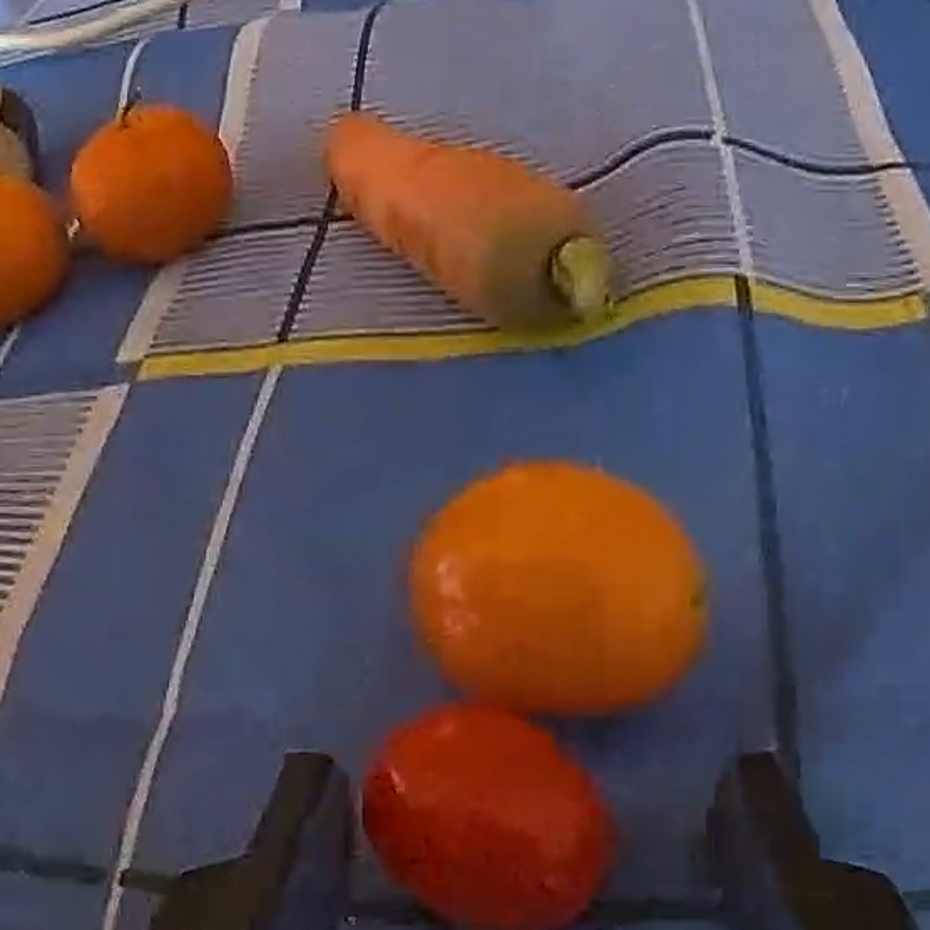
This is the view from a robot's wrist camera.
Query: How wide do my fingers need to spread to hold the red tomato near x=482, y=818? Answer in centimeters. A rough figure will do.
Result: Best guess: 3 centimeters.
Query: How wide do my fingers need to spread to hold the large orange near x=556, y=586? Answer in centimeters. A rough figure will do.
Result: Best guess: 4 centimeters.
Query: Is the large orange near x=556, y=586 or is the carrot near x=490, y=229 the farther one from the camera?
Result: The carrot is further.
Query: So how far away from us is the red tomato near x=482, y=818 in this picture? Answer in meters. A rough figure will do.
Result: I'd estimate 0.11 meters.
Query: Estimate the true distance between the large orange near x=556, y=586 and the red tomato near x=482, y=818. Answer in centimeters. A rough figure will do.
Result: That's roughly 3 centimeters.
